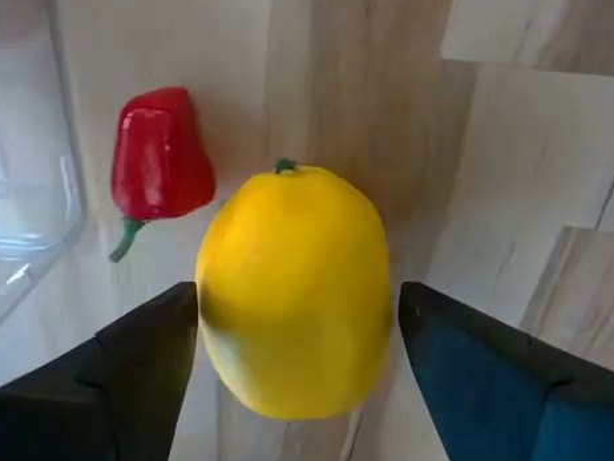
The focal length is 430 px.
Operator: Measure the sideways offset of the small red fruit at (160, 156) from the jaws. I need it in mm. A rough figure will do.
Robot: Roughly 37 mm left for the small red fruit at (160, 156).
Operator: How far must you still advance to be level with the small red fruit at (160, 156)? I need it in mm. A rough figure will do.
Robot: About 14 mm along the axis.
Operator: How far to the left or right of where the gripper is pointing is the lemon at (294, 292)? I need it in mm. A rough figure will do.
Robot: I'd say 4 mm left.
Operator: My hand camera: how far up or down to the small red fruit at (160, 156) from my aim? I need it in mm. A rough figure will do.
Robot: A correction of 35 mm up.
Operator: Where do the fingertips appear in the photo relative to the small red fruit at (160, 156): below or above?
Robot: In the photo, the fingertips are below the small red fruit at (160, 156).
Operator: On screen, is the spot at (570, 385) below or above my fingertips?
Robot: In the picture, the spot at (570, 385) is below the fingertips.
